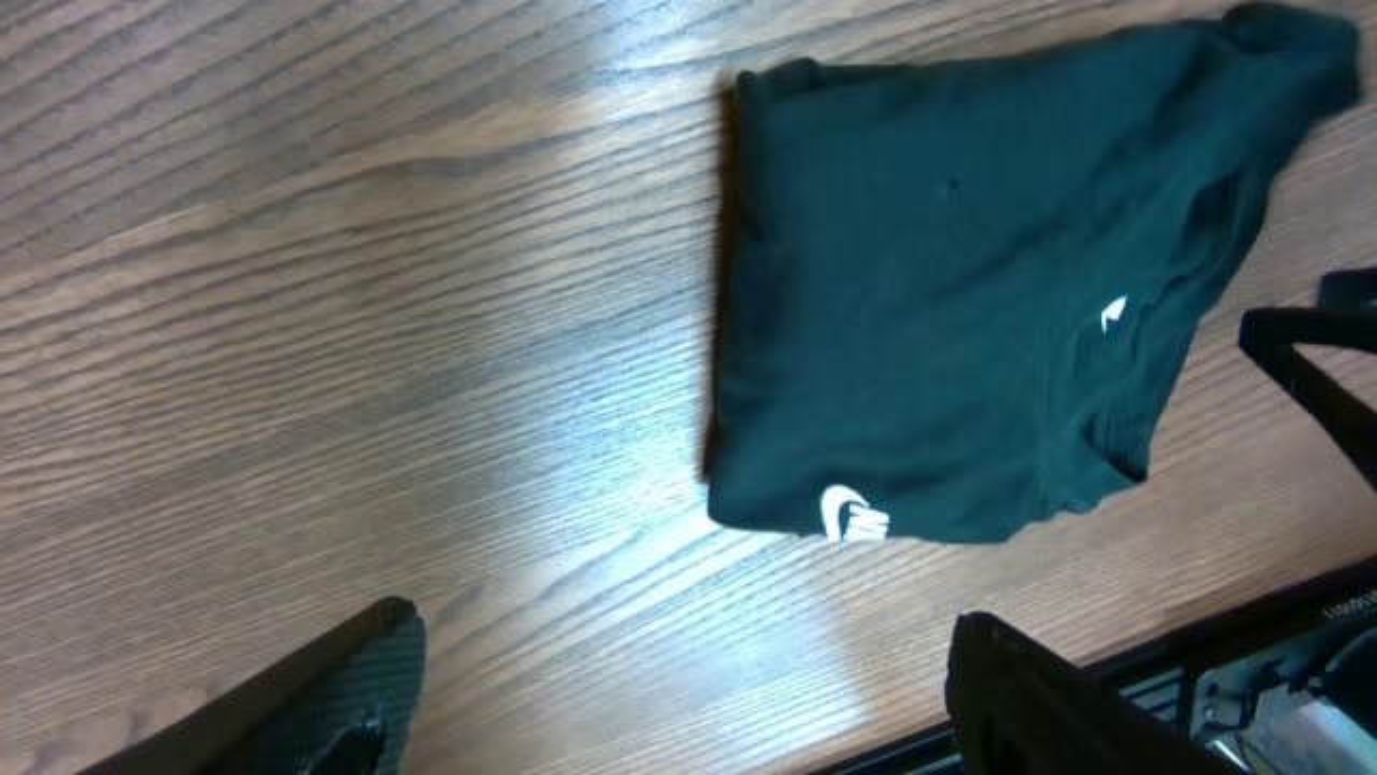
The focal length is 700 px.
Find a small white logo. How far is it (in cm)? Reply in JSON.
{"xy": [848, 513], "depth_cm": 27.8}
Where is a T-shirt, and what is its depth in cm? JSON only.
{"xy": [1001, 207], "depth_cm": 22.9}
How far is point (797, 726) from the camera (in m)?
0.365
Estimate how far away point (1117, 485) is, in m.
0.306
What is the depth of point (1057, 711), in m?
0.069
